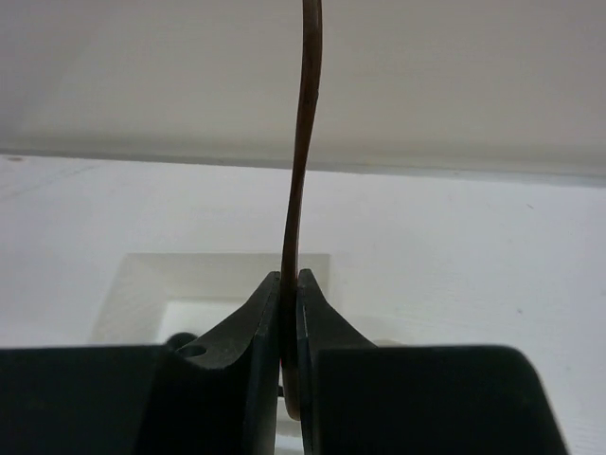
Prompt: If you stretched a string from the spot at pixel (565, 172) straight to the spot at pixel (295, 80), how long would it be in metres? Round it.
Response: About 0.35 m

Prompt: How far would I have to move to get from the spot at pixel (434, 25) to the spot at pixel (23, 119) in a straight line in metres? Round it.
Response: About 0.64 m

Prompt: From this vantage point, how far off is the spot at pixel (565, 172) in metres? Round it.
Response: About 0.46 m

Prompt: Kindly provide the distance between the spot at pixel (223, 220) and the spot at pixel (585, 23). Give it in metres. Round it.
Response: About 0.42 m

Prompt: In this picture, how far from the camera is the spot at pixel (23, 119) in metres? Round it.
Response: About 0.61 m

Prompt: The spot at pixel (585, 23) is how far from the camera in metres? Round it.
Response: About 0.33 m

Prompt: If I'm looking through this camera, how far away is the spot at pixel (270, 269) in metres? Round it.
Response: About 0.35 m

